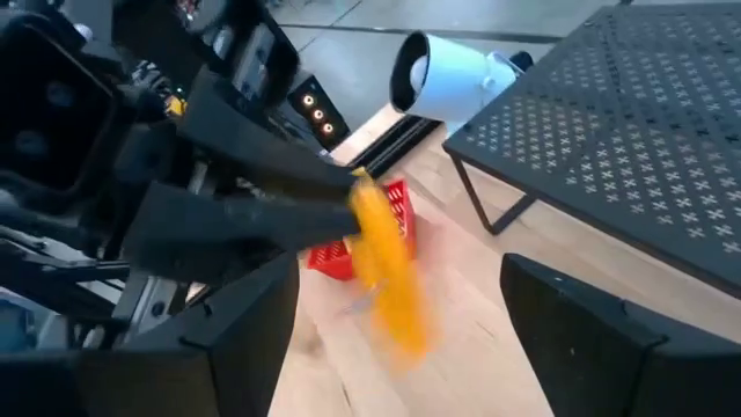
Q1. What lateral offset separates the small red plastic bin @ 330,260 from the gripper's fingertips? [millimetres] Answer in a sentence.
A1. Seen from the wrist camera, the small red plastic bin @ 330,260 is offset from the fingertips by 63 mm to the left.

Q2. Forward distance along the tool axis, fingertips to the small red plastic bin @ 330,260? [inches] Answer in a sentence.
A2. Looking down the gripper's axis, the fingertips are behind the small red plastic bin @ 330,260 by 14 in.

